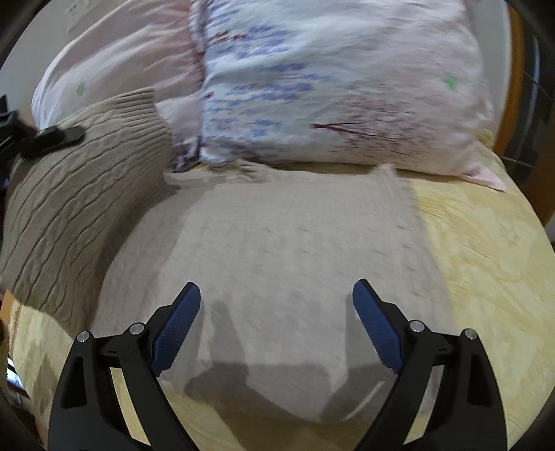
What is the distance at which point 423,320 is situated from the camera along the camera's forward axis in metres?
0.104

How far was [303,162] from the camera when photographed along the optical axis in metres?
0.245

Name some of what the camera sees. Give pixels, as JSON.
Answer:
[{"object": "yellow bedspread", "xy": [486, 249]}, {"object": "beige cable-knit sweater", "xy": [284, 243]}]

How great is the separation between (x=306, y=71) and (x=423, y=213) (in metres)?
0.189

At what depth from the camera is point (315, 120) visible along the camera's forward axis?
7.81 inches

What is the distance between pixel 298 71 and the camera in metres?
0.172

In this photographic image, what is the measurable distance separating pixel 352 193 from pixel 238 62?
0.619 feet

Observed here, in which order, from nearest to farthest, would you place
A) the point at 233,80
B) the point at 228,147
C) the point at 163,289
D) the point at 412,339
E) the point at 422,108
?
the point at 412,339 → the point at 163,289 → the point at 422,108 → the point at 233,80 → the point at 228,147

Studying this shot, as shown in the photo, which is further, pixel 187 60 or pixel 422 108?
pixel 187 60

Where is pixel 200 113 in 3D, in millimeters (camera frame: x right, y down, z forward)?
(-108, -156, 257)

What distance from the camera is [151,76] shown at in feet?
0.666

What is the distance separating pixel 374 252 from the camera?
0.493 feet

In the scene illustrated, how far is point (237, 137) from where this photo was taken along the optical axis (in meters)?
0.226

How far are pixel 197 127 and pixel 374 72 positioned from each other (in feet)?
0.769

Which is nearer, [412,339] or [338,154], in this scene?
[412,339]

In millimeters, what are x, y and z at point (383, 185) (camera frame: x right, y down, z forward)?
(108, -41, 194)

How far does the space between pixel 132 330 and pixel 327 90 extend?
0.234 metres

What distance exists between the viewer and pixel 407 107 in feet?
0.540
